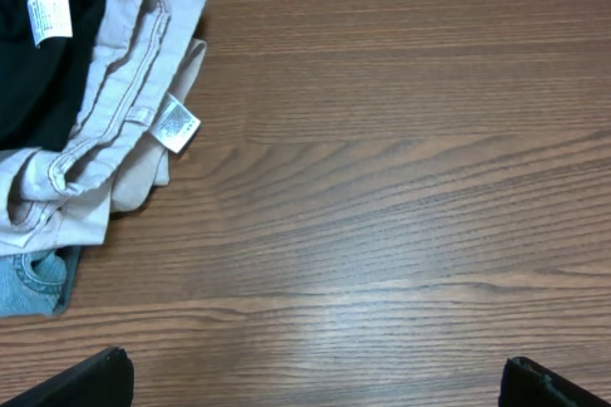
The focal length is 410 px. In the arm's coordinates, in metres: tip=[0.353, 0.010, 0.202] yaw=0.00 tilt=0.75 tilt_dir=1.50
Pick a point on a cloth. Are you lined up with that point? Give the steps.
Cloth: pixel (19, 284)
Spot straight below the gripper: (300, 355)
Gap right in the image ≈ -0.178 m
Gap up in the image ≈ 0.041 m
Image right, in the arm's axes = (cos(yaw), sin(yaw)) = (cos(0.00), sin(0.00)) = (1.000, 0.000)
Image up, in the arm's axes = (-sin(yaw), cos(yaw)) = (0.000, 1.000)
Move = gap right × image right + gap up × image up = -0.178 × (1.000, 0.000) + 0.041 × (0.000, 1.000) = (-0.178, 0.041) m
Target = tip + move = (0.353, 0.010) + (-0.178, 0.041) = (0.175, 0.051) m
Distance to move = √((-0.178)² + 0.041²) = 0.183 m
Lined up (within 0.02 m)? 0.183 ≥ 0.02, so no
